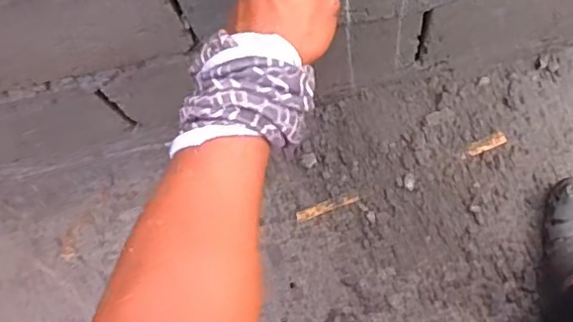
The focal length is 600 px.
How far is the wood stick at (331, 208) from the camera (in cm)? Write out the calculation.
Opposite edges: (295, 220), (358, 195)
Real size ≈ 9.9 cm
Size in pixels = √((358 - 295)² + (220 - 195)²) = 68 px
Depth = focal length · real size / size in pixels = 600 · 9.9 / 68 = 87.4 cm
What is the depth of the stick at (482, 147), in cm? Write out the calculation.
Opposite edges: (462, 156), (506, 136)
Real size ≈ 7.3 cm
Size in pixels = √((506 - 462)² + (156 - 136)²) = 48 px
Depth = focal length · real size / size in pixels = 600 · 7.3 / 48 = 91.2 cm
